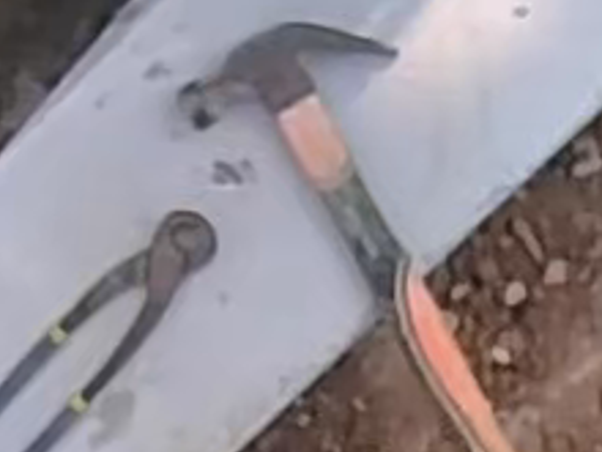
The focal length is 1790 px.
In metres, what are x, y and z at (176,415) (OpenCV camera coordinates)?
(-0.066, 0.100, 0.950)

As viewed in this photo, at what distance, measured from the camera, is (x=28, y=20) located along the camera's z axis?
1217 millimetres

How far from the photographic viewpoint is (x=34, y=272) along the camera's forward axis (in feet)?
3.159

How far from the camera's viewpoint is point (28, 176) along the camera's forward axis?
3.189ft

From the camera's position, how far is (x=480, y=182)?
3.051ft

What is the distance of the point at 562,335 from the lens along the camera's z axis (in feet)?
3.999

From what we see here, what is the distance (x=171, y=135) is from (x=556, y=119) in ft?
0.648

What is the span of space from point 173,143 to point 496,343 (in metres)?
0.371

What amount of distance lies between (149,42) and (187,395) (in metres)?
0.189

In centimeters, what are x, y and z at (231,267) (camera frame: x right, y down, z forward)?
(-3.7, 2.1, 93.9)

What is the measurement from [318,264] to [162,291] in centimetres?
8.3

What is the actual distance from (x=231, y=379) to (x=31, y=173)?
6.18 inches

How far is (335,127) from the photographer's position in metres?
0.919

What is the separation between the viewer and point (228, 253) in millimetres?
938

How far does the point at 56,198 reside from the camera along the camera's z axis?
0.961 m

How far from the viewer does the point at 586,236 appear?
1236 millimetres

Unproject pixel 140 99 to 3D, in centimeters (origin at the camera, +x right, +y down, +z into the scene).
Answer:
(-8.5, -6.7, 94.3)
